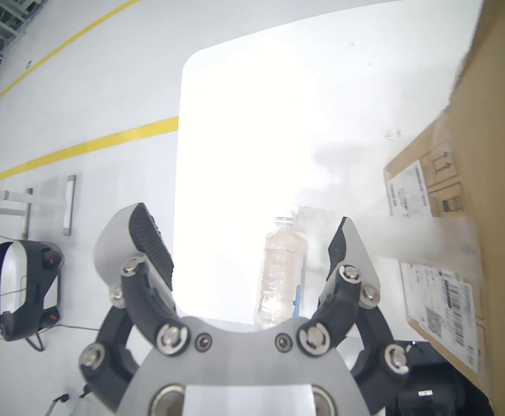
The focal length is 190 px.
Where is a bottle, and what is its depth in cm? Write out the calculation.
Location: (286, 249)
Opposite edges: (262, 267), (302, 273)
Size in pixels = √((302 − 262)² + (273 − 267)²) = 40 px
True size ≈ 6.5 cm
Depth = focal length × true size ÷ size in pixels = 190 × 6.5 ÷ 40 = 30.9 cm
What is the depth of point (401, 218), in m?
0.251
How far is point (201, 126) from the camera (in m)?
0.404
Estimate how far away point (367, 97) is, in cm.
31.0
